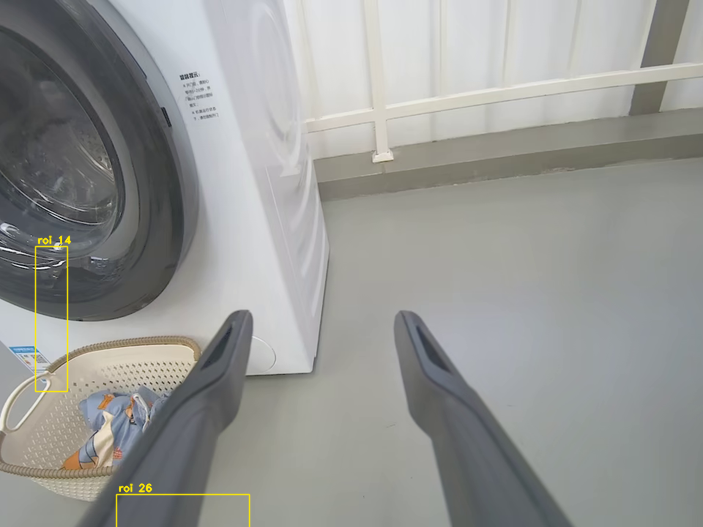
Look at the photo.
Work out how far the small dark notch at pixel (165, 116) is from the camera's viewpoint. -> 34.1 centimetres
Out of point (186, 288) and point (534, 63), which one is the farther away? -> Point (534, 63)
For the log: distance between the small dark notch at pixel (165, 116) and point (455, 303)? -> 59.0 centimetres
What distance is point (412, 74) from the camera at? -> 116.6 centimetres
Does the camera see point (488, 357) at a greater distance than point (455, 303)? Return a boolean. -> False
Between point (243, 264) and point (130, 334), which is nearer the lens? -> Point (243, 264)
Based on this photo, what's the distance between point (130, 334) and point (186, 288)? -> 16.1 centimetres
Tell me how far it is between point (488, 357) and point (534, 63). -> 96.6 centimetres
